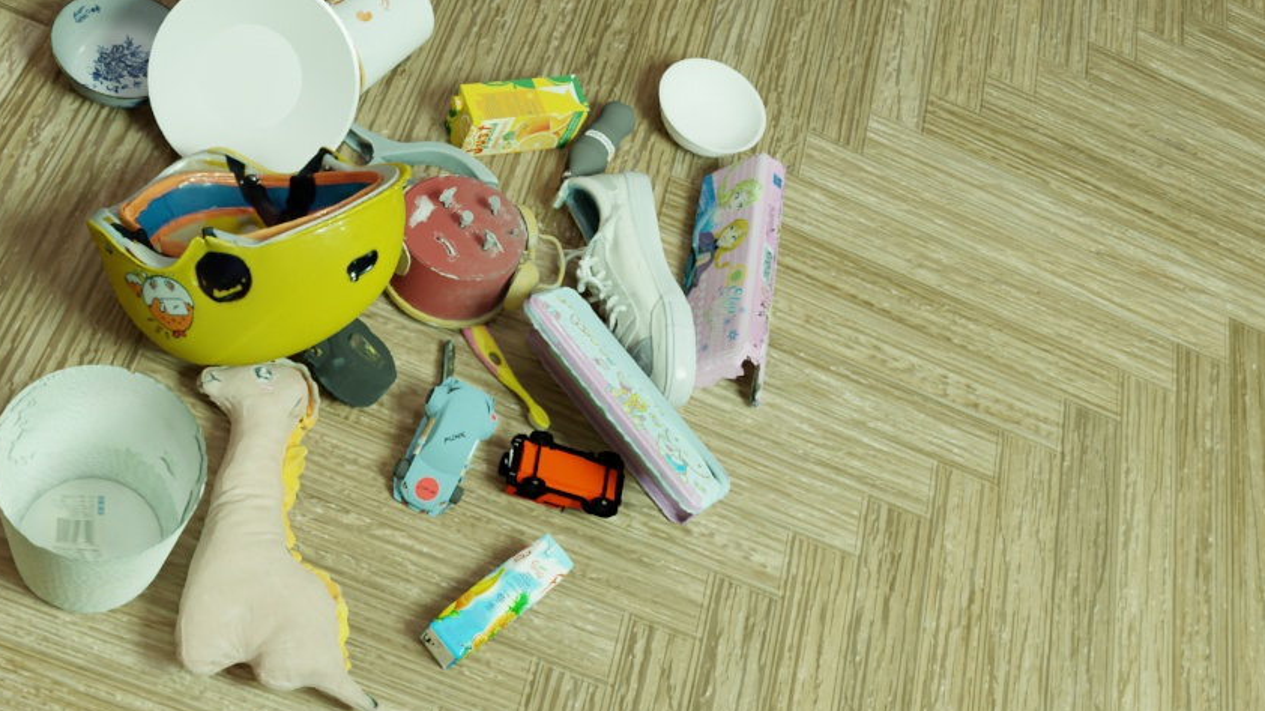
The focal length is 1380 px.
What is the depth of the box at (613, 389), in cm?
110.8
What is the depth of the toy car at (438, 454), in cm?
107.6
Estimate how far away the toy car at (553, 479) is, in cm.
110.8
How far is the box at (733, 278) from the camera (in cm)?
124.6
